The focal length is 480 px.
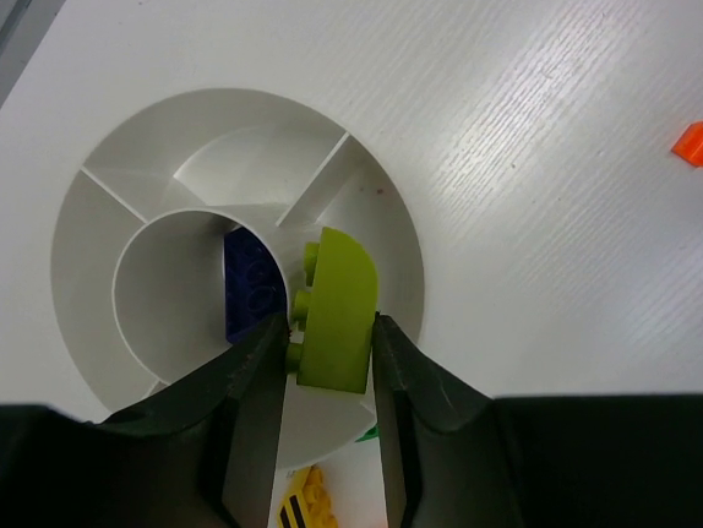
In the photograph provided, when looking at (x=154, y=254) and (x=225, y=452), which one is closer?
(x=225, y=452)

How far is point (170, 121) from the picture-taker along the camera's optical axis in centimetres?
18.9

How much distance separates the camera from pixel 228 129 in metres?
0.23

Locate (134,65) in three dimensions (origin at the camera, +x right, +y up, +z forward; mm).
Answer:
(-124, 113, 270)

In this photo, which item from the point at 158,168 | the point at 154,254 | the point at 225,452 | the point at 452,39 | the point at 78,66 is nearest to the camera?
the point at 225,452

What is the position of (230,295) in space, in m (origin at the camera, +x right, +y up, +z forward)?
(-0.054, -0.014, 0.214)

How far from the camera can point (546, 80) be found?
244 millimetres

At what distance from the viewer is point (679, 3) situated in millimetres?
232

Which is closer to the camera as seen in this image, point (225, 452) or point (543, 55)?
point (225, 452)

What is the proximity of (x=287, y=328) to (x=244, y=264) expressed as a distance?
7.6 centimetres

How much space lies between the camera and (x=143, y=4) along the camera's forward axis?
0.27 meters

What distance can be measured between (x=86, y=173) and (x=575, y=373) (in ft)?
0.84

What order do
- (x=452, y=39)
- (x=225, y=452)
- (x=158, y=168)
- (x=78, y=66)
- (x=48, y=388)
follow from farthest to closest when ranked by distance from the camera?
(x=48, y=388) > (x=78, y=66) > (x=452, y=39) > (x=158, y=168) > (x=225, y=452)

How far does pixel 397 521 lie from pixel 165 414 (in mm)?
49

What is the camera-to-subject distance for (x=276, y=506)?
294 millimetres

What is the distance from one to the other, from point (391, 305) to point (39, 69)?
246mm

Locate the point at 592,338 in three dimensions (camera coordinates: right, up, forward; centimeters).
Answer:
(12.9, -4.0, 25.7)

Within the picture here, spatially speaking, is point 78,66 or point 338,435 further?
point 78,66

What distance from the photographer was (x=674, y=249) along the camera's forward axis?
0.25 meters

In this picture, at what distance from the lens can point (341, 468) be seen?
28.5 centimetres

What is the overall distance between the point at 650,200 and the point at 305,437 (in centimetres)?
20.7

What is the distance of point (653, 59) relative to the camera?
236mm

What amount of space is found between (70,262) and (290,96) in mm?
139
